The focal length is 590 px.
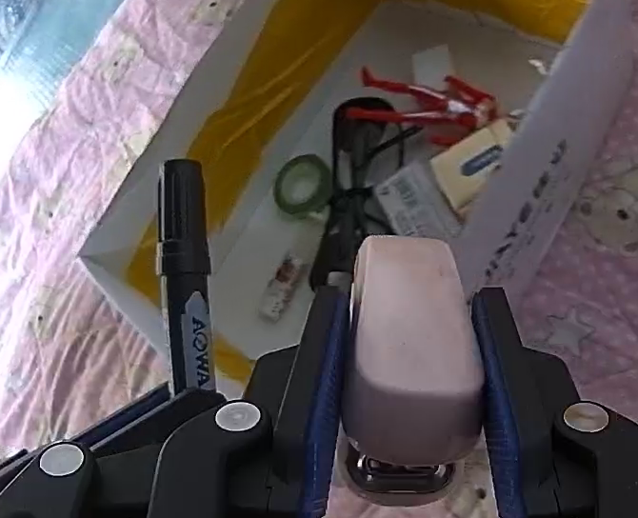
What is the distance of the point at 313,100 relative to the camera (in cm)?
44.4

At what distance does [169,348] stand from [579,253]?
254 millimetres

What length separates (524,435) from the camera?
79 mm

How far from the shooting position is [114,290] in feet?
1.121

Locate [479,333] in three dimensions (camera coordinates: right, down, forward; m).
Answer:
(0.029, 0.014, 0.105)

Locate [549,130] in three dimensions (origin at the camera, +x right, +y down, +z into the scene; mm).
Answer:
(107, -58, 253)

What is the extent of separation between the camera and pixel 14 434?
528 mm

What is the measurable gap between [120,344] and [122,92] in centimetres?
26.5

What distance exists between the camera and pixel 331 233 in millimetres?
401

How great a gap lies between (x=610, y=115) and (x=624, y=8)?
0.077 metres

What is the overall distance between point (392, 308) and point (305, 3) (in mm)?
342

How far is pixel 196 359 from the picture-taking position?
15.9 centimetres

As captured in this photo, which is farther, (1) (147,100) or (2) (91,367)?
(1) (147,100)

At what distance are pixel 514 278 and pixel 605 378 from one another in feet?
0.256

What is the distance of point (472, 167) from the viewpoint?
1.060 ft

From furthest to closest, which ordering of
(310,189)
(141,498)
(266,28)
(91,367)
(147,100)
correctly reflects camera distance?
1. (147,100)
2. (91,367)
3. (310,189)
4. (266,28)
5. (141,498)

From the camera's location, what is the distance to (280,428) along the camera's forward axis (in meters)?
0.083

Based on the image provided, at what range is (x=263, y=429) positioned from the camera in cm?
8.3

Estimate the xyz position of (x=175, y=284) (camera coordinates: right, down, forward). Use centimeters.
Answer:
(-4.0, 0.8, 16.1)

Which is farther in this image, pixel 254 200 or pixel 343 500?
pixel 254 200

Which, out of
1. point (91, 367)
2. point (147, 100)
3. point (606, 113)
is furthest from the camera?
point (147, 100)

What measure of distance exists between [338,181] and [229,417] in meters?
0.339

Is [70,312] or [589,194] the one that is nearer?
[589,194]
